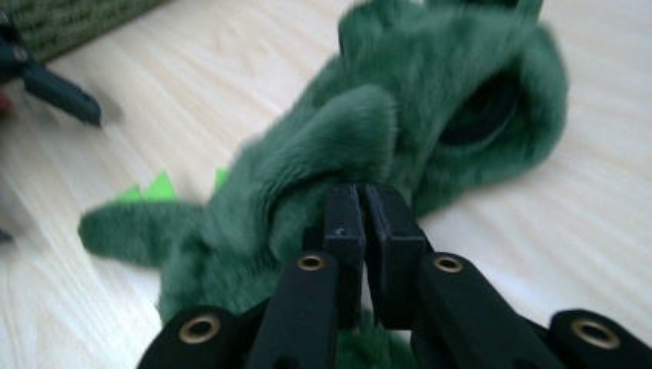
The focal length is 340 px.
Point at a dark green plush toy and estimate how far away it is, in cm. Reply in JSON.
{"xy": [426, 114], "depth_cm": 11.4}
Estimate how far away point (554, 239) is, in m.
0.15
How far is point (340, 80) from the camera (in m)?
0.13
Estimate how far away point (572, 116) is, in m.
0.19
